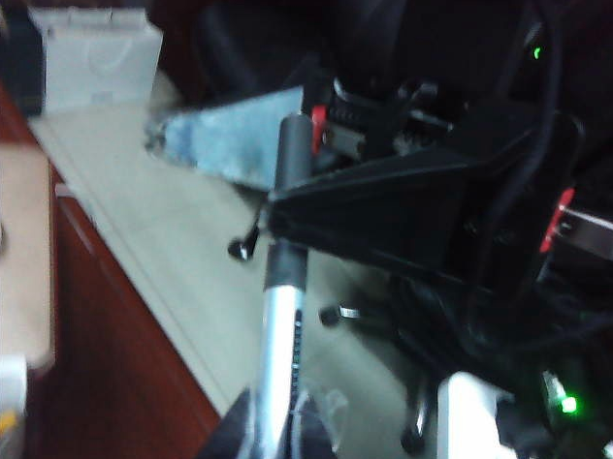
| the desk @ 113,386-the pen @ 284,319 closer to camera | pen |
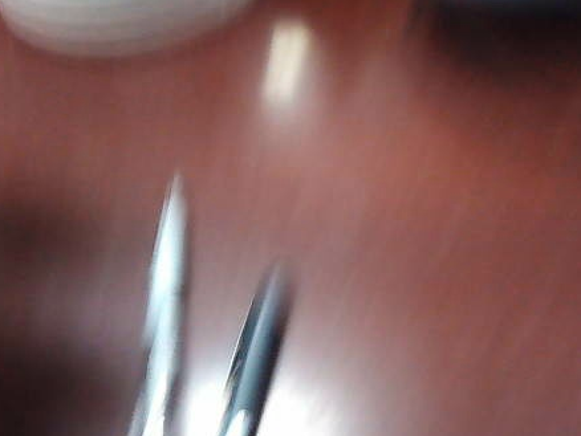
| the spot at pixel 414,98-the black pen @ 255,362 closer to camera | black pen @ 255,362 |
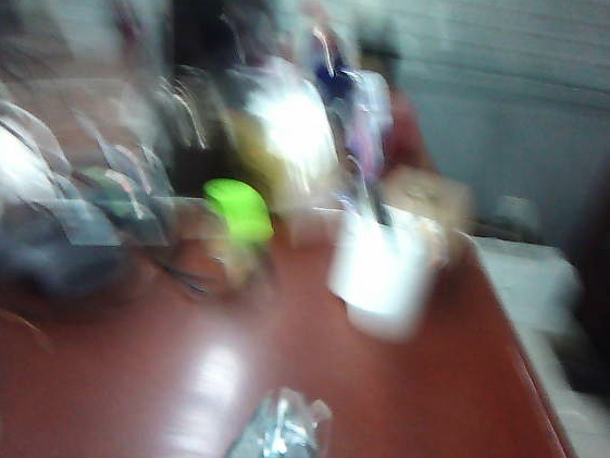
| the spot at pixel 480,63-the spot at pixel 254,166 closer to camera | spot at pixel 254,166 |
